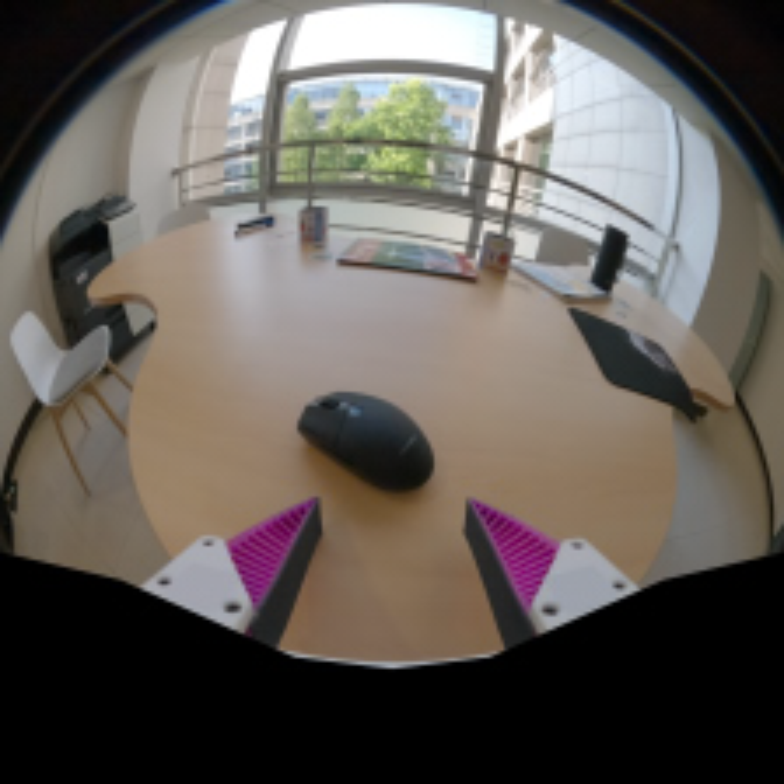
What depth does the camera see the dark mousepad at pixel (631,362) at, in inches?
roughly 16.0 inches
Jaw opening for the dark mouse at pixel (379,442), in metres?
roughly 0.050 metres
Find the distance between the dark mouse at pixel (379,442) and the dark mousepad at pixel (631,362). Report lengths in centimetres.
roughly 47.7 centimetres
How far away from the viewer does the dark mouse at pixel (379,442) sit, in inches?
roughly 8.1 inches
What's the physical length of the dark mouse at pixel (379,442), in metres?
roughly 0.103 metres
